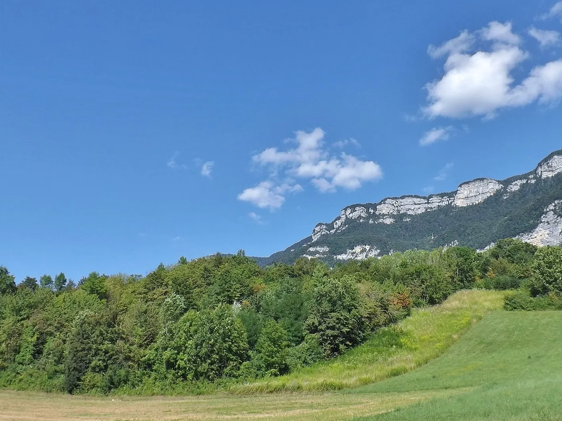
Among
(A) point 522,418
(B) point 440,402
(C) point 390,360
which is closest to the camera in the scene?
(A) point 522,418

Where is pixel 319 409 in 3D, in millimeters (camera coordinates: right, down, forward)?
(2563, 12797, 26464)

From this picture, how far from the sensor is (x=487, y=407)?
54.2 feet

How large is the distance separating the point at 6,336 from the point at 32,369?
9.76 meters

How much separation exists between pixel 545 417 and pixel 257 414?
19.7 metres

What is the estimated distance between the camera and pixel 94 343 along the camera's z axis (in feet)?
185

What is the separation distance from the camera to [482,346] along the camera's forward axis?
49.3 metres

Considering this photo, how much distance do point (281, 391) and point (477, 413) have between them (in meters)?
29.5

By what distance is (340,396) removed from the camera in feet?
115

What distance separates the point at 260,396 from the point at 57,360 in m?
36.2

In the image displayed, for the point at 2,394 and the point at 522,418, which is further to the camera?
the point at 2,394

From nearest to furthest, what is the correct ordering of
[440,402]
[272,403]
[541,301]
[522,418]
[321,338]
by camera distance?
[522,418] → [440,402] → [272,403] → [321,338] → [541,301]

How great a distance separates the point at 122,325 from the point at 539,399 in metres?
55.3

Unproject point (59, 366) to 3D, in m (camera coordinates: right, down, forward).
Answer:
(-29.77, 21.44, 60.06)

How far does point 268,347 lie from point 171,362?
38.6 feet

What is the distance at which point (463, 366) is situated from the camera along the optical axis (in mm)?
41243

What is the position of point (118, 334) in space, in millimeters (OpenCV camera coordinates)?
(-21347, 16693, 58344)

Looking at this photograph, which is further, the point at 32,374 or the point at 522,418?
the point at 32,374

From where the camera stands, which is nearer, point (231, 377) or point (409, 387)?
point (409, 387)

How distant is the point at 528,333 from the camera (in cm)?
5141

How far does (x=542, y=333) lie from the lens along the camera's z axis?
5024 centimetres

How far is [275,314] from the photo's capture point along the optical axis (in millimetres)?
62673

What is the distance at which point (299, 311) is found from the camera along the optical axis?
61413 mm
